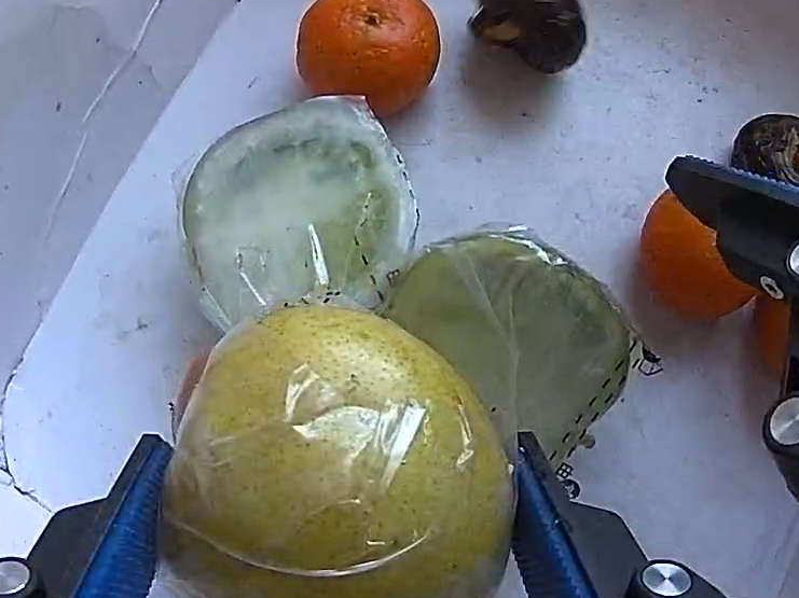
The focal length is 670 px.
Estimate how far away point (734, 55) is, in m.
0.196
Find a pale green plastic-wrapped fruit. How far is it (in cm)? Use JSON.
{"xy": [339, 501], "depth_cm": 8.6}
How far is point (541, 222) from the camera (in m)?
0.187
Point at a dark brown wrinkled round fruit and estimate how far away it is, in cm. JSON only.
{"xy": [531, 15], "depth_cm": 17.1}
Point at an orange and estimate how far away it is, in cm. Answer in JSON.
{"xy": [369, 39], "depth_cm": 17.1}
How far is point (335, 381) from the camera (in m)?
0.095
